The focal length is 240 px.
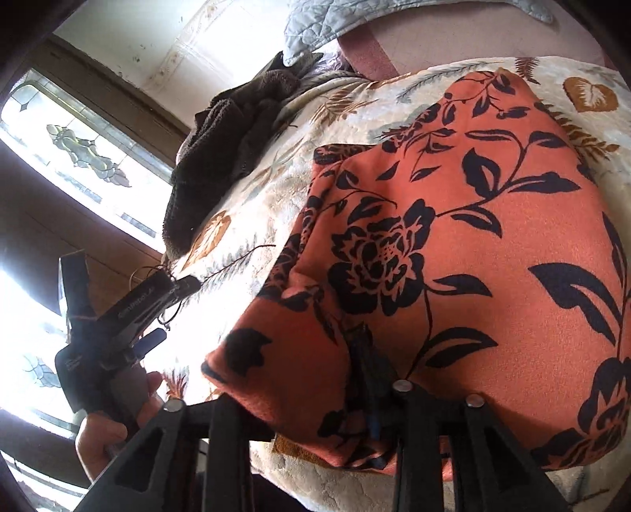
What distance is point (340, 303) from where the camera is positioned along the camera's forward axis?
135 millimetres

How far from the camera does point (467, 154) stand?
11.5cm

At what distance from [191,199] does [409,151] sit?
479mm

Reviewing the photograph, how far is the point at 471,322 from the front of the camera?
0.284ft

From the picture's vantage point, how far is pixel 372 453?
0.07 metres

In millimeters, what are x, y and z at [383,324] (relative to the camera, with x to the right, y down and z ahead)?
(33, 24, 120)

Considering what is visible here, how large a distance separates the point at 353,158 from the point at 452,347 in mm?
167

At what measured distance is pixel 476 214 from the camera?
0.10m

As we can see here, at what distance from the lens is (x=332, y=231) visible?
6.19 inches

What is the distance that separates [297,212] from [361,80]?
44.3 cm

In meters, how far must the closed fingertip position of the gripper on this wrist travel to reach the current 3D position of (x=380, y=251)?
0.06

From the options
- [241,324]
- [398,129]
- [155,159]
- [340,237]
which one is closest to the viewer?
[241,324]

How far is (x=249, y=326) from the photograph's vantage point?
8.2cm

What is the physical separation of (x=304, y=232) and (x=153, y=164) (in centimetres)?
107.1

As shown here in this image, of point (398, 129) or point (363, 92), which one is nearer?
point (398, 129)

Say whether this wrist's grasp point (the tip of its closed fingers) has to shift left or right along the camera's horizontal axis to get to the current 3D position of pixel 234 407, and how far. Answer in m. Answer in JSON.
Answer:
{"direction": "left", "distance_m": 0.029}

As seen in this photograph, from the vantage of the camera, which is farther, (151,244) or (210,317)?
(151,244)

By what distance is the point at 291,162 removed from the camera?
33.9cm

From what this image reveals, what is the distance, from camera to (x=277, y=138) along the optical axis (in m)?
0.48

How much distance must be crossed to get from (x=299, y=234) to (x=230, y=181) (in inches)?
16.81

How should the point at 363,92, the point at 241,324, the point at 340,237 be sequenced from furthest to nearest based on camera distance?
the point at 363,92 > the point at 340,237 > the point at 241,324

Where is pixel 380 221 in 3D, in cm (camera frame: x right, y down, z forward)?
(3.8, -3.6, 14.7)

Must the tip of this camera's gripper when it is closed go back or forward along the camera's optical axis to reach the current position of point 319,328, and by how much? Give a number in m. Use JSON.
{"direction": "back", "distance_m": 0.033}

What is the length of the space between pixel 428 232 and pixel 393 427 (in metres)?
0.10

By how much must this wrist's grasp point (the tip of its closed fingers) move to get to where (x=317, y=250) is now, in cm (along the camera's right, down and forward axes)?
(-0.3, -5.4, 2.4)

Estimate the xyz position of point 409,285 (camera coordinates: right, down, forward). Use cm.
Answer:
(4.6, 0.4, 11.9)
